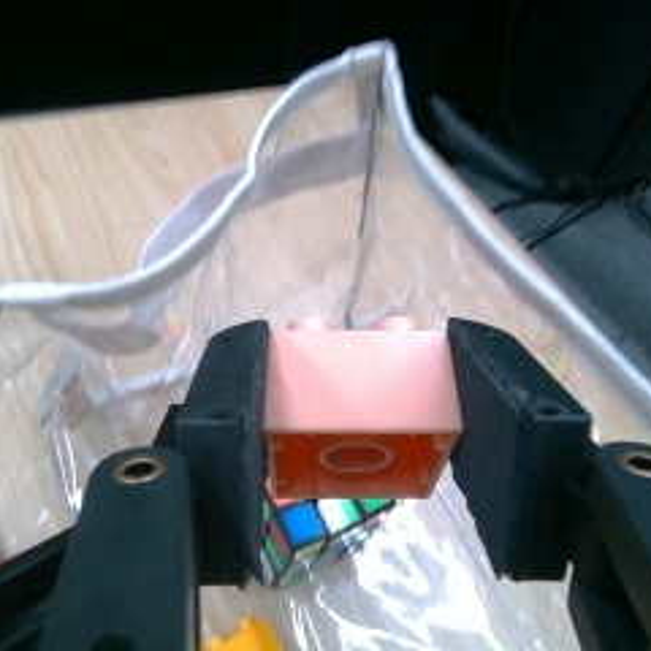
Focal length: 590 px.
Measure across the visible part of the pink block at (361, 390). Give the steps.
True size ~ 3.3 cm
Endpoints: (358, 331), (367, 496)
Size in pixels = sqrt((367 - 358)**2 + (496 - 331)**2) = 165 px
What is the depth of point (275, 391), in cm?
10.2
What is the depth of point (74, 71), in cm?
100.0
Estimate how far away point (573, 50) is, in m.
1.30
